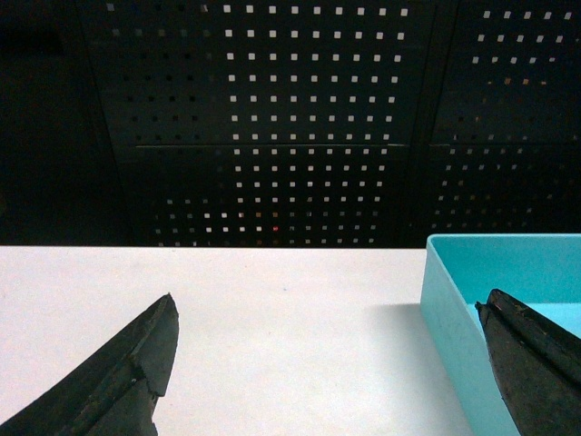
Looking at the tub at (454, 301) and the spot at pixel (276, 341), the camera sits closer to the tub at (454, 301).
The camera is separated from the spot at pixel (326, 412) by 0.339 meters.
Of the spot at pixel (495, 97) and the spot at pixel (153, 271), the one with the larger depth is the spot at pixel (495, 97).
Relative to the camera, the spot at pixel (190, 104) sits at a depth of 0.685 meters.
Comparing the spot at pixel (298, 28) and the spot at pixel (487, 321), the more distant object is the spot at pixel (298, 28).
